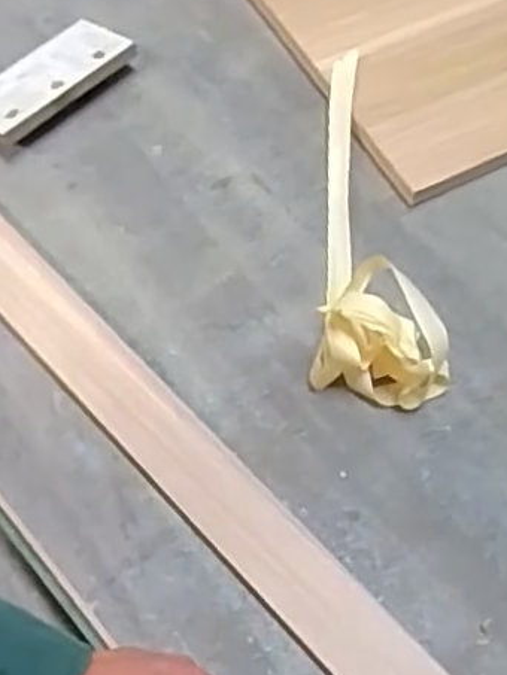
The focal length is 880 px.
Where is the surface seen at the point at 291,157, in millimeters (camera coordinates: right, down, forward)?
(33, -153, 772)

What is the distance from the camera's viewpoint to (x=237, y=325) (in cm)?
68.6

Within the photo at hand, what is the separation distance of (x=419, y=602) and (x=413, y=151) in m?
0.377

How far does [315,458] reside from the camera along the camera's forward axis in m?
0.628

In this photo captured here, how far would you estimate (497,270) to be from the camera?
2.302 ft

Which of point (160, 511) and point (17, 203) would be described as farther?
point (17, 203)

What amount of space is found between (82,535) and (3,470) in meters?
0.082

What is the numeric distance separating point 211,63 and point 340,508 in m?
0.434

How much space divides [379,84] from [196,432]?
355 mm

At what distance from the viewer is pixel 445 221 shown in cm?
72.4

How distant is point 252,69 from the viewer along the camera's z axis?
0.804 m

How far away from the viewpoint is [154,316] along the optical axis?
2.265 ft

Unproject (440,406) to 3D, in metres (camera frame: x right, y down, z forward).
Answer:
(0.139, 0.052, 0.648)

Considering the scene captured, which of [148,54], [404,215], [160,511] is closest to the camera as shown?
[160,511]

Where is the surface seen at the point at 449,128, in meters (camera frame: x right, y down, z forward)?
(0.166, -0.175, 0.759)

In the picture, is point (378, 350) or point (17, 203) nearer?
point (378, 350)

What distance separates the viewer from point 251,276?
709 millimetres

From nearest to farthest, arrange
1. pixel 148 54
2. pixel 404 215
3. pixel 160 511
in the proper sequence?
1. pixel 160 511
2. pixel 404 215
3. pixel 148 54

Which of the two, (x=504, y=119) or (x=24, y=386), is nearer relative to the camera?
(x=24, y=386)

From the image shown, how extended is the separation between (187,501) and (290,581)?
3.62 inches

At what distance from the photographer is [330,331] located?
62.4cm

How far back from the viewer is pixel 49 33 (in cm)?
83.1

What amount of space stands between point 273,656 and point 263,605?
3.4cm
